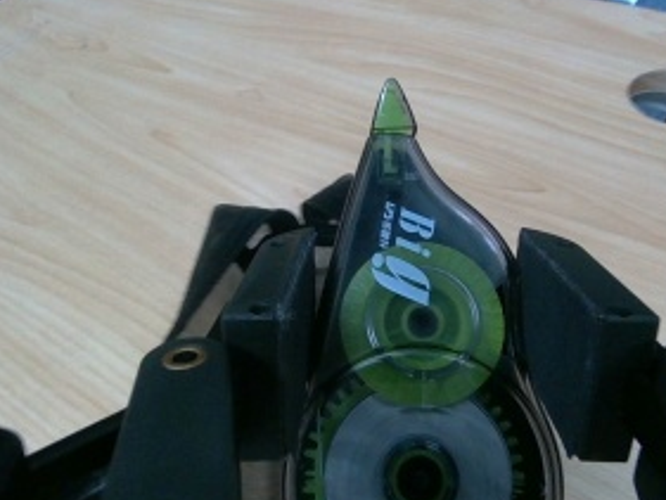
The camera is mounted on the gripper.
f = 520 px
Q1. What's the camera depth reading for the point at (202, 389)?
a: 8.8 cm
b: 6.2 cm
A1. b: 6.2 cm

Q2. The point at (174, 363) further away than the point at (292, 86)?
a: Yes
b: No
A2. b: No

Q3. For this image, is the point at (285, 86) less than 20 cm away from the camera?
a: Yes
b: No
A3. b: No

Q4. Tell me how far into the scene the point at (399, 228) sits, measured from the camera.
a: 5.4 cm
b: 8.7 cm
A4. b: 8.7 cm

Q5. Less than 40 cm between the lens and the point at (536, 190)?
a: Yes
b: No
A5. a: Yes

